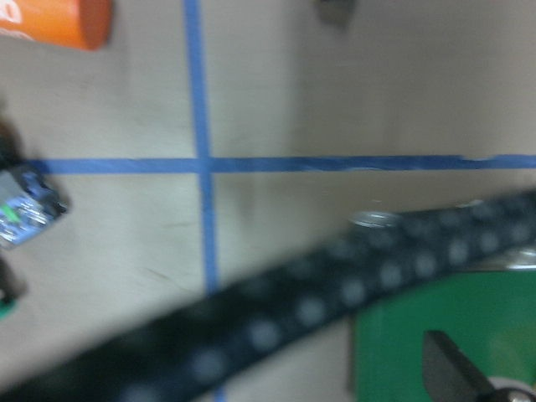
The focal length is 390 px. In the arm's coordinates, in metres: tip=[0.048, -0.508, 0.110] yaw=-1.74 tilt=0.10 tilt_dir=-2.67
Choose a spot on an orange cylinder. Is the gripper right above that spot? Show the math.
Orange cylinder: at (64, 23)
Going straight down, the gripper lands at: (279, 252)
Offset right in the image: about -0.111 m
Offset up in the image: about 0.141 m
Image right, in the arm's axes = (cos(yaw), sin(yaw)) = (cos(-1.74), sin(-1.74)) = (-0.168, -0.986)
Image up, in the arm's axes = (-sin(yaw), cos(yaw)) = (0.986, -0.168)
Move = offset right * image right + offset up * image up = -0.111 * (-0.168, -0.986) + 0.141 * (0.986, -0.168) = (0.158, 0.086) m
New position = tip + move = (0.048, -0.508) + (0.158, 0.086) = (0.206, -0.422) m
Length of the move = sqrt(0.158^2 + 0.086^2) = 0.180 m
Lined up (within 0.02 m)? 0.180 >= 0.02, so no
